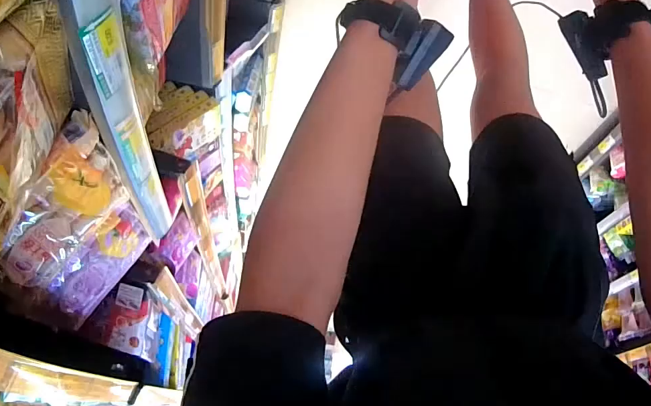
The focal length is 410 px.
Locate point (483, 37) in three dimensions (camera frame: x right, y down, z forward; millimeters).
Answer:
(301, -319, 708)

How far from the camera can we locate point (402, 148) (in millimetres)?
658

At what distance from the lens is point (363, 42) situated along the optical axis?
0.971ft

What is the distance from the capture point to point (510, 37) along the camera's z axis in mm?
679

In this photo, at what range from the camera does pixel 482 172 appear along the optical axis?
22.64 inches

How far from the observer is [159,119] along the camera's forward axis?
79.9cm

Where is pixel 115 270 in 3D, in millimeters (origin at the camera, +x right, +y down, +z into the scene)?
(-296, 102, 521)

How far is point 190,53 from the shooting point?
0.697 metres

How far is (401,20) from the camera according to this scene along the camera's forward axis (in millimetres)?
301

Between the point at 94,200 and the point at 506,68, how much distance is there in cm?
67.2

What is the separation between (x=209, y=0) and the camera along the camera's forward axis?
1.966 ft

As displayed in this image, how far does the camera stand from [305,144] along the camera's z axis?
0.969ft

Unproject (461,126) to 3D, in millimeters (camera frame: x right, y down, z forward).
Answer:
(239, -133, 692)
